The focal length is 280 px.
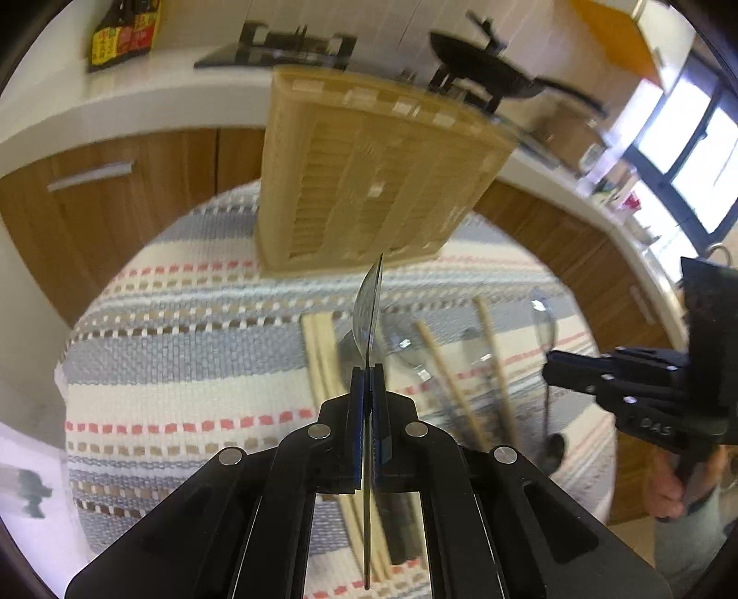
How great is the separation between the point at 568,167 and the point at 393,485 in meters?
1.23

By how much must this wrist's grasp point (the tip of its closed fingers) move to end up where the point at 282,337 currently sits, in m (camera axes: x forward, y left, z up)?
(0.062, 0.061, 0.012)

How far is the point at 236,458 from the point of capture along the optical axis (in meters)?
0.06

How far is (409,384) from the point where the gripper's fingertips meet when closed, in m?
0.08

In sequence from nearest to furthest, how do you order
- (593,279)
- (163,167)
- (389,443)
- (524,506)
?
(524,506) → (389,443) → (163,167) → (593,279)

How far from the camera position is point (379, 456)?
71 mm

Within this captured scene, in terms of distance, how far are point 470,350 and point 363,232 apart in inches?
5.45

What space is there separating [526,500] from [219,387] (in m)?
0.17

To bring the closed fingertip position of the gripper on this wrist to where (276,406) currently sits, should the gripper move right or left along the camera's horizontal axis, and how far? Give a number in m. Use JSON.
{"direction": "left", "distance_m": 0.058}

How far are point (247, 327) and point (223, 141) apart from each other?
21.5cm

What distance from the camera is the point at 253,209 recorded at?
248 millimetres

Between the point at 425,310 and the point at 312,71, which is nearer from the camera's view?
the point at 312,71

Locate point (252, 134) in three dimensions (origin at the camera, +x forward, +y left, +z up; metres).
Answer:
(0.250, 0.127, 0.187)

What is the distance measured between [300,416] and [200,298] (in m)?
0.11

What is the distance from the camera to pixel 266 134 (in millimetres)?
148

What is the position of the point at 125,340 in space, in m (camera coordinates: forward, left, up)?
(0.146, 0.173, -0.025)

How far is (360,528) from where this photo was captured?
13.6 cm

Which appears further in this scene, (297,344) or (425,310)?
(425,310)

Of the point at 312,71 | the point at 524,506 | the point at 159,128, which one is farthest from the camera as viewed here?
the point at 159,128

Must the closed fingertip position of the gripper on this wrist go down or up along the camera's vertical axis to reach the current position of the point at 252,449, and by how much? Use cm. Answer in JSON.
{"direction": "down", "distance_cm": 5.2}

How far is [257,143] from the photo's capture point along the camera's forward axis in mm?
263

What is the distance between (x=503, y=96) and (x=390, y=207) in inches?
23.17

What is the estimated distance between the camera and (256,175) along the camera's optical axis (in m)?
0.30

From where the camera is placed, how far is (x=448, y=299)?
266 millimetres

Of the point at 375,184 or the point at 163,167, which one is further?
the point at 163,167

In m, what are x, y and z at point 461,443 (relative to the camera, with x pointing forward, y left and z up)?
(0.189, -0.070, -0.104)

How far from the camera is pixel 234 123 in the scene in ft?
0.71
